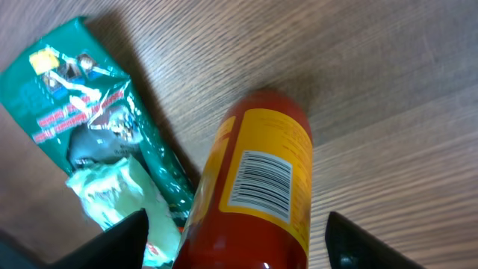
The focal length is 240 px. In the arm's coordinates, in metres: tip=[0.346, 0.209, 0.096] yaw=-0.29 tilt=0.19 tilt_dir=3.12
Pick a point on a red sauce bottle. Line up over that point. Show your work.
Red sauce bottle: at (248, 225)
Going straight down, the gripper lands at: (263, 115)
Error right in the image ≈ 0.007 m, ignoring height (the point only appears left of the landing spot because of the viewpoint)
Error up in the image ≈ 0.012 m, ignoring height (the point only appears below the landing spot because of the viewpoint)
Image right, in the arm's axes = (cos(yaw), sin(yaw)) = (cos(-0.29), sin(-0.29)) = (0.958, -0.286)
Image up, in the arm's axes = (-sin(yaw), cos(yaw)) = (0.286, 0.958)
Move = error right * image right + error up * image up = 0.007 * (0.958, -0.286) + 0.012 * (0.286, 0.958) = (0.010, 0.009) m
New position = tip + move = (0.346, 0.209) + (0.010, 0.009) = (0.356, 0.218) m
Length of the move = sqrt(0.010^2 + 0.009^2) = 0.013 m
Lined up already (within 0.02 m)? 0.013 < 0.02, so yes
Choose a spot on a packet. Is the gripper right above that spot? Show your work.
Packet: at (70, 100)
Going straight down, the gripper lands at: (263, 115)
Error right in the image ≈ -0.153 m
Error up in the image ≈ 0.009 m
Image right, in the arm's axes = (cos(yaw), sin(yaw)) = (cos(-0.29), sin(-0.29)) = (0.958, -0.286)
Image up, in the arm's axes = (-sin(yaw), cos(yaw)) = (0.286, 0.958)
Move = error right * image right + error up * image up = -0.153 * (0.958, -0.286) + 0.009 * (0.286, 0.958) = (-0.144, 0.052) m
New position = tip + move = (0.346, 0.209) + (-0.144, 0.052) = (0.202, 0.261) m
Length of the move = sqrt((-0.144)^2 + 0.052^2) = 0.153 m
Lined up (within 0.02 m)? 0.153 >= 0.02, so no
